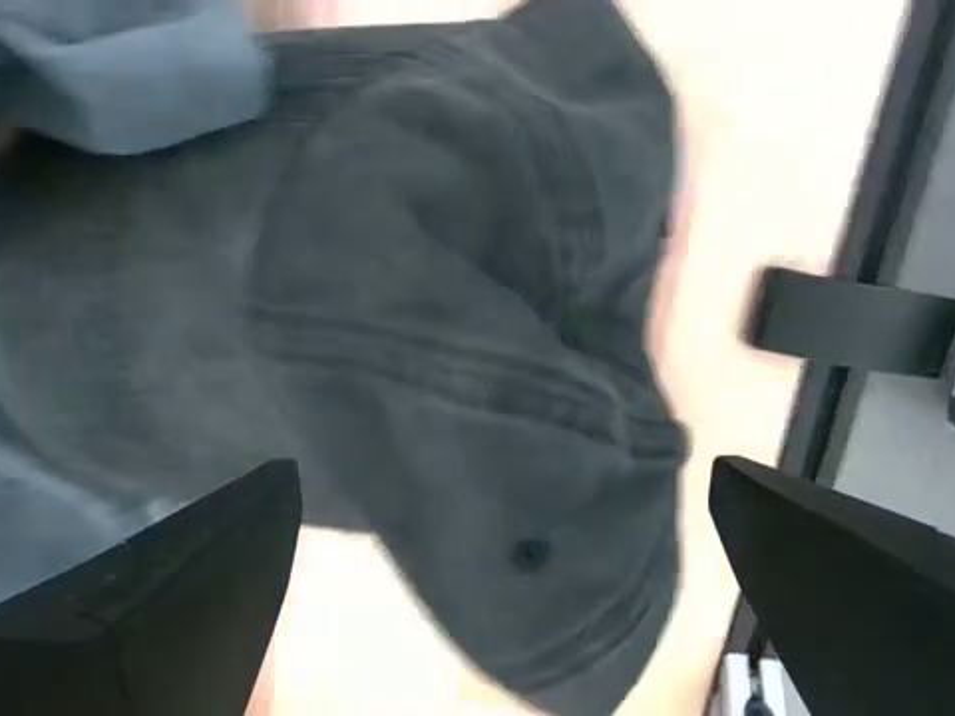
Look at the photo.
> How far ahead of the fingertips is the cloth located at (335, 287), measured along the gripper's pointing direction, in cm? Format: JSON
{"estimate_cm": 7.6}
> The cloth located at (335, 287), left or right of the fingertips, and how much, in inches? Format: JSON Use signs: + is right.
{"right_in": -1.5}
